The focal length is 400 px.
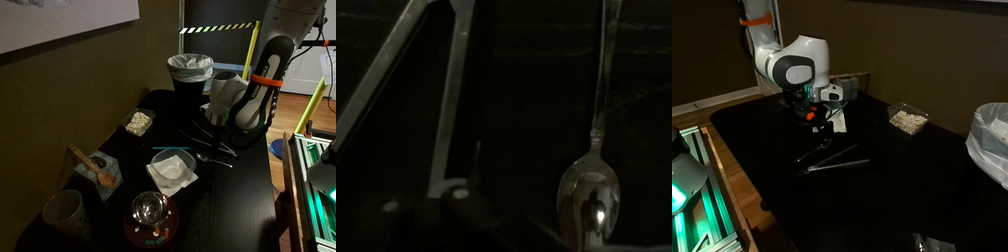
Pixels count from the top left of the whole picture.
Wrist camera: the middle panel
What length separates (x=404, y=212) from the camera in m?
0.11

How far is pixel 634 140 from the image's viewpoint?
0.722 feet

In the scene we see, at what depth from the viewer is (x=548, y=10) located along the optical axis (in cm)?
20.0

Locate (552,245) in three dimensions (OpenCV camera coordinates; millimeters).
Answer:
(11, 26, 90)

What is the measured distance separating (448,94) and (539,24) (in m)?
0.06

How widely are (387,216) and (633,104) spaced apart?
0.490 ft

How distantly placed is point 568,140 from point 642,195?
5.5 cm

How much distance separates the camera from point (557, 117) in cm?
21.8

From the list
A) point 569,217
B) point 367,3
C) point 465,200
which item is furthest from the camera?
point 569,217

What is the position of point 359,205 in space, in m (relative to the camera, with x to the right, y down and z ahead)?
(-0.086, 0.047, 0.245)

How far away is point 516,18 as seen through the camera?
20.2 centimetres

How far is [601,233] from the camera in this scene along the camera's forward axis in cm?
22.3

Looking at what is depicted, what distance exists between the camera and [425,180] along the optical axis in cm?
23.6

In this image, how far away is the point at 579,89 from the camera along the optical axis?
0.696ft

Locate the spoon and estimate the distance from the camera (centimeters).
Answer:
(599, 106), 21.3 centimeters

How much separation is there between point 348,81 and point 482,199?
134mm

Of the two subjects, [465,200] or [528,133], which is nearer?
[465,200]

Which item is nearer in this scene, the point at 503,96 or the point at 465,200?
the point at 465,200
